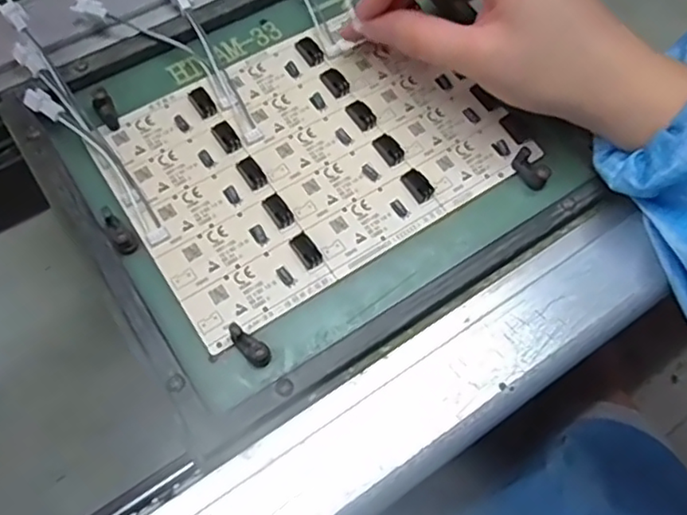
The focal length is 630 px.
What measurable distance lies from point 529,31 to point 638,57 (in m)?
0.051

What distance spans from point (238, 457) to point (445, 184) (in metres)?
0.160

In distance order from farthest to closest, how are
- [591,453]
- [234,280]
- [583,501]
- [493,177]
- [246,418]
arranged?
[591,453] > [583,501] > [493,177] > [234,280] > [246,418]

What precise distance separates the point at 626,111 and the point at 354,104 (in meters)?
0.127

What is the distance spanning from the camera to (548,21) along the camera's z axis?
0.860 ft

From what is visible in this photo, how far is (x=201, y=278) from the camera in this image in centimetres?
28.2

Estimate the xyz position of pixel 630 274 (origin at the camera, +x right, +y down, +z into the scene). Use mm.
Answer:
(134, 8, 295)

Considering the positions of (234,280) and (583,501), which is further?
(583,501)

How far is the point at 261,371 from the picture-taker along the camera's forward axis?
10.59 inches

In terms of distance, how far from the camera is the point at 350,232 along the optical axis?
0.298 m

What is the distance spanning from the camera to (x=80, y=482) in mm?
346

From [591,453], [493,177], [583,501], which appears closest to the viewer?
[493,177]

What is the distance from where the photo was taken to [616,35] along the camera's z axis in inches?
10.69

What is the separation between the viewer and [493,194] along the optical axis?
1.030 feet

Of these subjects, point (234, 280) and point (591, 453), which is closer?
point (234, 280)

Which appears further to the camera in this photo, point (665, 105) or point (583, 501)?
point (583, 501)

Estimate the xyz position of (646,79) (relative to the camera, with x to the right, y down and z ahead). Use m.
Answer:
(0.130, -0.077, 0.271)

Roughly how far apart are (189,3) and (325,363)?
0.200 meters

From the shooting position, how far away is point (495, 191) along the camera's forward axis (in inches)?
12.41

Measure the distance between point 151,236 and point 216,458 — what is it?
0.339 feet

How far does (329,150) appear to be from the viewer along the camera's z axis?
12.36 inches

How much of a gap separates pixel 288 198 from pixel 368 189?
4.0 cm

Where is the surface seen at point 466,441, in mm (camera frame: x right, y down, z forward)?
(50, 74, 258)
